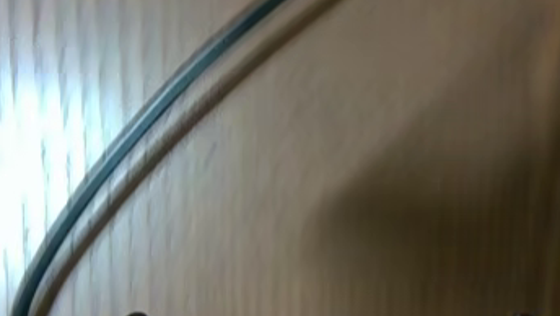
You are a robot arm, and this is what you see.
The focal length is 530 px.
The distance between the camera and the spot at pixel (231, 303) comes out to 162 millimeters.
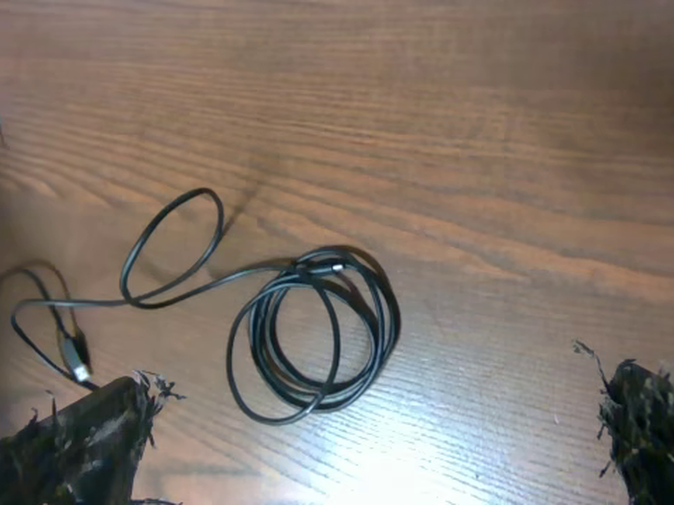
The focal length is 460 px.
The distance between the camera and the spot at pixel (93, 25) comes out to 472 millimeters.
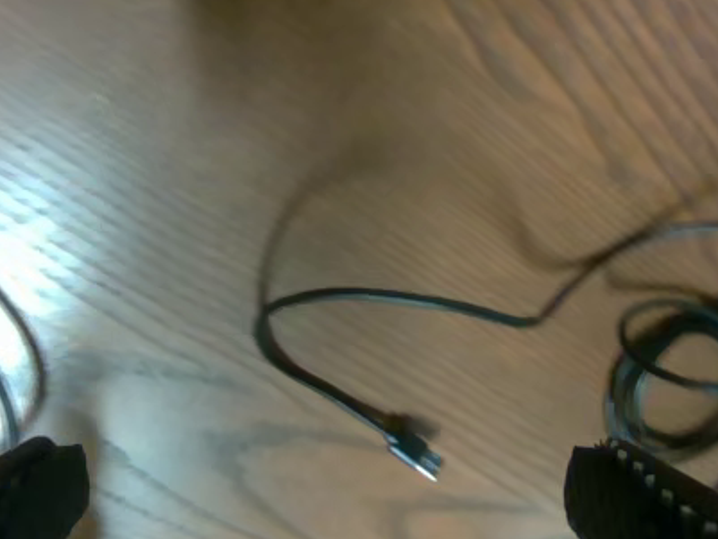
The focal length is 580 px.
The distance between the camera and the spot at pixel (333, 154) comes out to 250 millimeters.
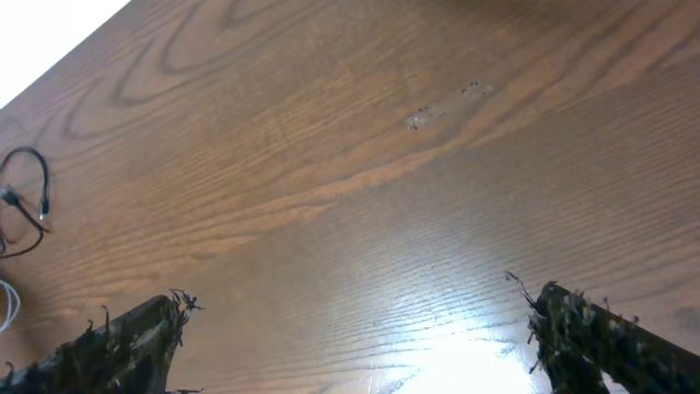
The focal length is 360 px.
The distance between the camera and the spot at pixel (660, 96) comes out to 274 millimeters.
